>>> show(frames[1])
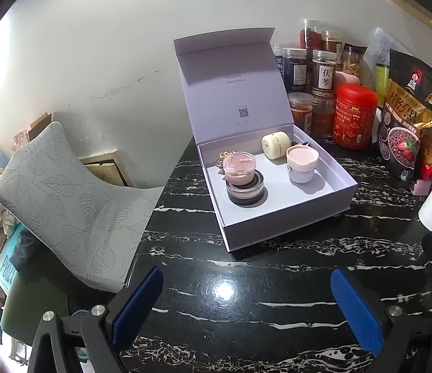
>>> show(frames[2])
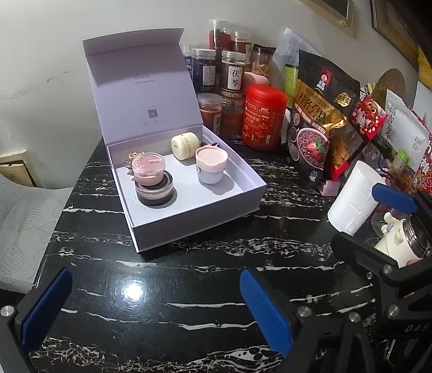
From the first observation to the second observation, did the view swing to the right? yes
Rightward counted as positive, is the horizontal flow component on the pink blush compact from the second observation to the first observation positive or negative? positive
